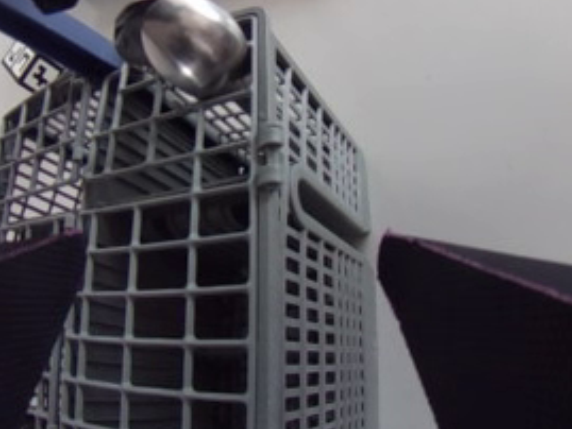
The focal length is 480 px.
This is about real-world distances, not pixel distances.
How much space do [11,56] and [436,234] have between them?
1.203 feet

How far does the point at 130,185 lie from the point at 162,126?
0.077 ft

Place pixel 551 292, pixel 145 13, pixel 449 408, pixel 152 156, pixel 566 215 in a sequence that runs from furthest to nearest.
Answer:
pixel 566 215, pixel 152 156, pixel 145 13, pixel 449 408, pixel 551 292

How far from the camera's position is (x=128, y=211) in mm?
152

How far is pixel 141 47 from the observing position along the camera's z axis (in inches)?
5.28

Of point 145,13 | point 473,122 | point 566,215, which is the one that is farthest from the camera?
point 473,122

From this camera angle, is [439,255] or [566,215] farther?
[566,215]

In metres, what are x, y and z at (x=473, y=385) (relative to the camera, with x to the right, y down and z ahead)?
(0.032, 0.030, 0.075)

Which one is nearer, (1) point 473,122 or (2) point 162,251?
(2) point 162,251

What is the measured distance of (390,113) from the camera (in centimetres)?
25.2

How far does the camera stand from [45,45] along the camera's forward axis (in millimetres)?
148

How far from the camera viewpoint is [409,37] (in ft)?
0.85

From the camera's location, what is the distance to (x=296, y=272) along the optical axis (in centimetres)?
15.2

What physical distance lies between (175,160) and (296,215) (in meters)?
0.04

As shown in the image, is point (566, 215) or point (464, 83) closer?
point (566, 215)

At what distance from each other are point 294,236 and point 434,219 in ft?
0.33

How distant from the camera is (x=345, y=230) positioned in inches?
8.36

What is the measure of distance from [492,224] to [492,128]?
0.160ft

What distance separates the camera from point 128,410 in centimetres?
13.0

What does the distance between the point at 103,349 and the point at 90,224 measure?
0.04m

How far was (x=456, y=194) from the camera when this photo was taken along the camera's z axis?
225 millimetres

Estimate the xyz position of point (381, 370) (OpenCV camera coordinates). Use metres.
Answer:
(0.046, 0.075, 0.217)

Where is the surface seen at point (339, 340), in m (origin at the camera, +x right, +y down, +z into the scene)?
(0.020, 0.047, 0.174)
